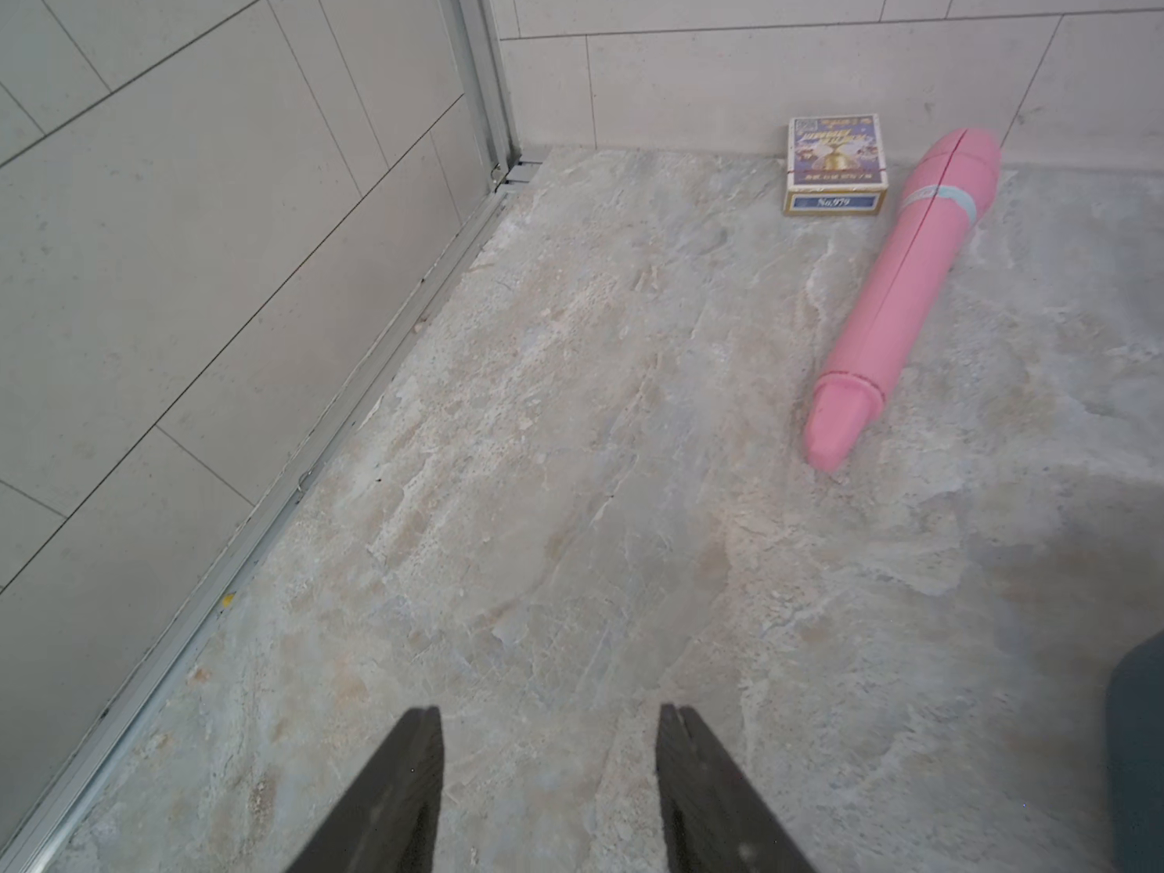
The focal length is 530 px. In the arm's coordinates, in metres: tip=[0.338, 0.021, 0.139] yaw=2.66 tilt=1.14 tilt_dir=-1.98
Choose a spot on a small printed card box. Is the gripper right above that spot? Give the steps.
Small printed card box: at (836, 165)
Where the gripper would land: (613, 781)
Offset right in the image ≈ 0.168 m
Offset up in the image ≈ 0.313 m
Image right, in the arm's axes = (cos(yaw), sin(yaw)) = (cos(2.66), sin(2.66)) = (-0.886, 0.463)
Image up, in the arm's axes = (-sin(yaw), cos(yaw)) = (-0.463, -0.886)
Move = offset right · image right + offset up · image up = 0.168 · (-0.886, 0.463) + 0.313 · (-0.463, -0.886) = (-0.294, -0.200) m
New position = tip + move = (0.338, 0.021) + (-0.294, -0.200) = (0.044, -0.179) m
Length of the move = √((-0.294)² + (-0.200)²) = 0.356 m
Lined up (within 0.02 m)? 0.356 ≥ 0.02, so no
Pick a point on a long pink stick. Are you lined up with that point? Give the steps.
Long pink stick: at (895, 292)
Where the gripper would land: (613, 781)
Offset right in the image ≈ 0.155 m
Offset up in the image ≈ 0.186 m
Image right, in the arm's axes = (cos(yaw), sin(yaw)) = (cos(2.66), sin(2.66)) = (-0.886, 0.463)
Image up, in the arm's axes = (-sin(yaw), cos(yaw)) = (-0.463, -0.886)
Move = offset right · image right + offset up · image up = 0.155 · (-0.886, 0.463) + 0.186 · (-0.463, -0.886) = (-0.223, -0.093) m
New position = tip + move = (0.338, 0.021) + (-0.223, -0.093) = (0.115, -0.072) m
Length of the move = √((-0.223)² + (-0.093)²) = 0.242 m
Lined up (within 0.02 m)? 0.242 ≥ 0.02, so no
